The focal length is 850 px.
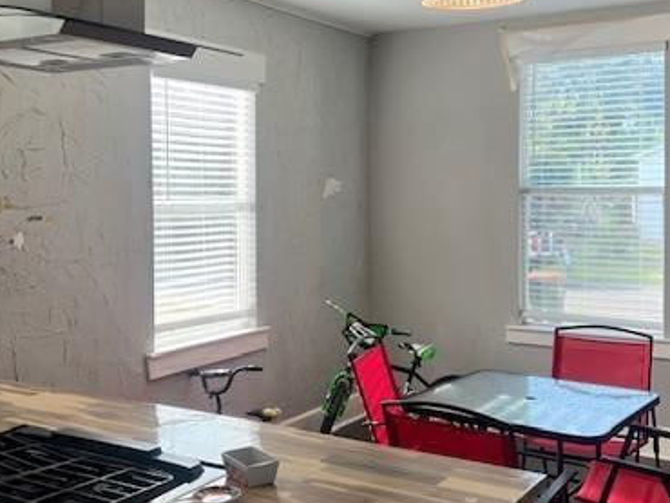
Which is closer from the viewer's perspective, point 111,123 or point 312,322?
point 111,123

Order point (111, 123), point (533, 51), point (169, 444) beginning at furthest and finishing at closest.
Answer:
point (533, 51) → point (111, 123) → point (169, 444)

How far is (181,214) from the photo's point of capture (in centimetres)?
389

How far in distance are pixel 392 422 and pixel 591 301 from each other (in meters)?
2.55

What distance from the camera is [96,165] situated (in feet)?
11.1

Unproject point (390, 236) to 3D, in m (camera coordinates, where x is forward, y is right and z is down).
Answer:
(5.47, 0.35, -0.10)

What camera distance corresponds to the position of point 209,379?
3848 millimetres

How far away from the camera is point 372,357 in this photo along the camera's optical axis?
11.9 feet

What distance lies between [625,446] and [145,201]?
7.15ft

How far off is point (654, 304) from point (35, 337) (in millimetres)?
3282

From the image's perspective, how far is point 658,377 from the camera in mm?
4770

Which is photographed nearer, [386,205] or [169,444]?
[169,444]

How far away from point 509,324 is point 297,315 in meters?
1.28

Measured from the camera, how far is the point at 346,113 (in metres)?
5.19

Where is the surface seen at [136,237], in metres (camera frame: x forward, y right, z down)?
(3.61, -0.85, -0.06)

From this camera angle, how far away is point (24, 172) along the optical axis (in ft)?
10.2

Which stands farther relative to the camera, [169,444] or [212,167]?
[212,167]

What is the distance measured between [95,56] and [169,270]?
2.07 m

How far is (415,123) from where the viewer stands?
5314 millimetres

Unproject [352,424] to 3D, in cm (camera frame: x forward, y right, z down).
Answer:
(520, 10, 104)

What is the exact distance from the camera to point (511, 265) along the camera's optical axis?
5.09 metres

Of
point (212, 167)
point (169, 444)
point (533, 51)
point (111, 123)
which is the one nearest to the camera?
point (169, 444)

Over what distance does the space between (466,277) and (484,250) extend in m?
0.21
